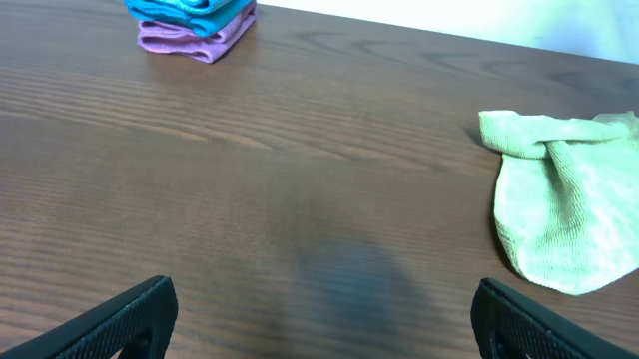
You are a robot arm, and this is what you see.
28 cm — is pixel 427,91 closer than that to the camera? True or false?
false
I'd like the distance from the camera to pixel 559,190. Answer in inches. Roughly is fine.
Roughly 12 in from the viewpoint.
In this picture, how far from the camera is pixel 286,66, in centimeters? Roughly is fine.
It's about 42 cm away.
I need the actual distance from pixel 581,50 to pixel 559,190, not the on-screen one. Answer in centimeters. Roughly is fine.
It's about 46 cm.
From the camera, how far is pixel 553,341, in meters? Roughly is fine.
The camera is 0.06 m from pixel 553,341.
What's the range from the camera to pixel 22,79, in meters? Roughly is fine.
Roughly 0.34 m.
